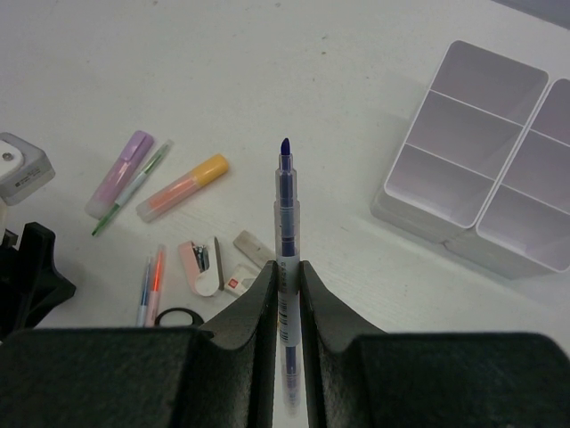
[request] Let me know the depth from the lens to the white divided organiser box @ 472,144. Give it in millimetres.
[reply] I'd estimate 359 mm.
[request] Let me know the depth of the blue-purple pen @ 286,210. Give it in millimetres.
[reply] I'd estimate 135 mm.
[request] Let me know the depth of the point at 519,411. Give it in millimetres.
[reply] I'd estimate 30 mm.
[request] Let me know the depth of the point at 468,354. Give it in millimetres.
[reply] I'd estimate 33 mm.
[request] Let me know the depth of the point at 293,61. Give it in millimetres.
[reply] I'd estimate 480 mm.
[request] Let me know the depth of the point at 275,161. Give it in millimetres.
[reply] I'd estimate 434 mm.
